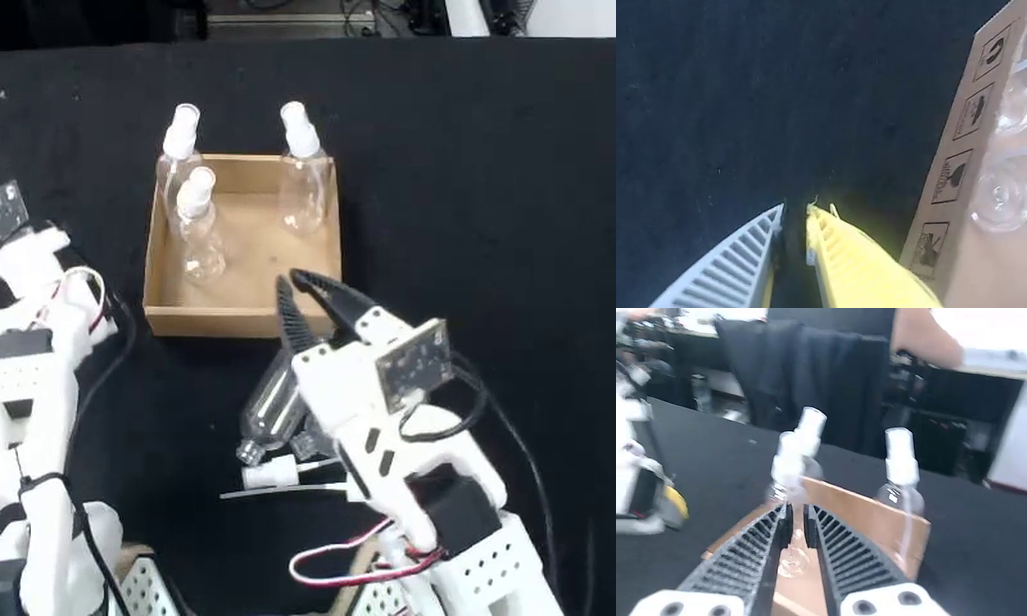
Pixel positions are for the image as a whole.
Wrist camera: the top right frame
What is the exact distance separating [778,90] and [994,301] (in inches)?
5.56

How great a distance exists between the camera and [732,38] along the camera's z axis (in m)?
0.175

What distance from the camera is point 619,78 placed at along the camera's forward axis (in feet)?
0.534

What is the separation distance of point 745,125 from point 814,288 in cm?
7.6

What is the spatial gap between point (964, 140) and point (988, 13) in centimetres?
8.7

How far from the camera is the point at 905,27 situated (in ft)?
0.632

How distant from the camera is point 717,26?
174 mm

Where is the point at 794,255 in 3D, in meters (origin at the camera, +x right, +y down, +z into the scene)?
(-0.011, 0.043, 0.162)

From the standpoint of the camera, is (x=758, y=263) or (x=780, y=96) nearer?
(x=758, y=263)

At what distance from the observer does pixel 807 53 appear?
18.0 centimetres

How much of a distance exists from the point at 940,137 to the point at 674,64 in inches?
4.94

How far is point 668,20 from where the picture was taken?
171 millimetres

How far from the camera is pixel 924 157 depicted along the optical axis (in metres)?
0.183

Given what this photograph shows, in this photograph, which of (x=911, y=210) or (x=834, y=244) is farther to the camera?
(x=911, y=210)

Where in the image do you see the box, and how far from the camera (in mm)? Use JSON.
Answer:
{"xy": [968, 135], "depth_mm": 157}

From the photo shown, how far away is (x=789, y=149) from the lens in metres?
0.171

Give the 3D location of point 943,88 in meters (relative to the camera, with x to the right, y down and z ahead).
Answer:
(0.060, -0.033, 0.191)
